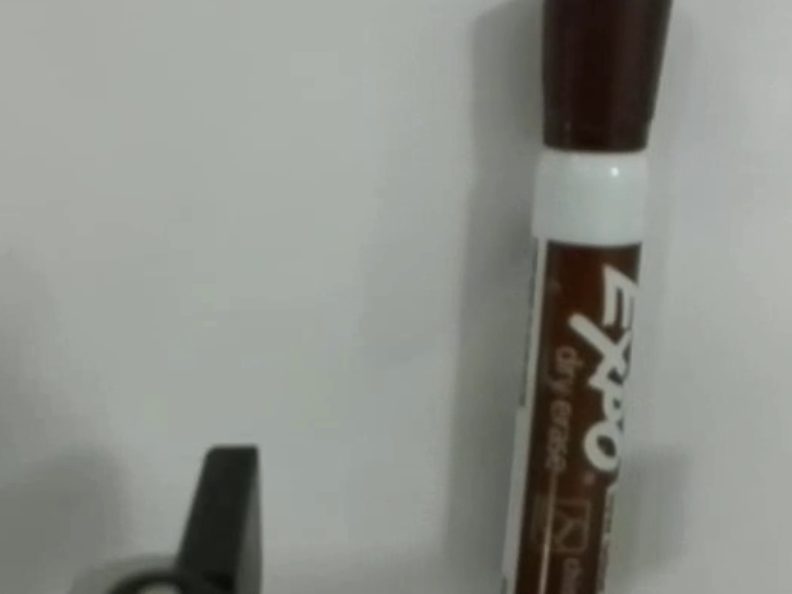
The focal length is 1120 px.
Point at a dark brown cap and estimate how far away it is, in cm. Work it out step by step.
Location: (606, 16)
Edges: (544, 47), (663, 49)
Apparent size = sqrt((663 - 544)^2 + (49 - 47)^2) = 119 px
Physical size: about 1.7 cm
Distance = focal length * physical size / apparent size = 1120 * 1.7 / 119 = 16.0 cm
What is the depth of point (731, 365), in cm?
19.0
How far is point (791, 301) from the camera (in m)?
0.19
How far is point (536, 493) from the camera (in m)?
0.18
